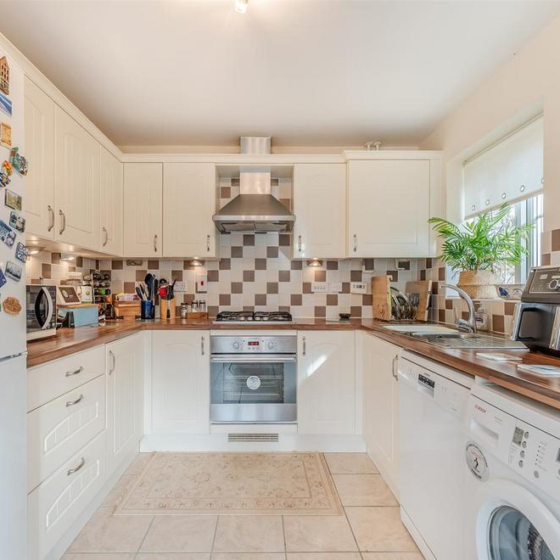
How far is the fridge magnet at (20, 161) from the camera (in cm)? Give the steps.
Opposite edges: (10, 150), (27, 174)
Actual span ~ 10.1 cm
Span in the image = sqrt((27 - 10)**2 + (174 - 150)**2) = 29 px
Focal length ~ 320 px
Distance = focal length * actual span / span in the image = 320 * 10.1 / 29 = 111.4 cm
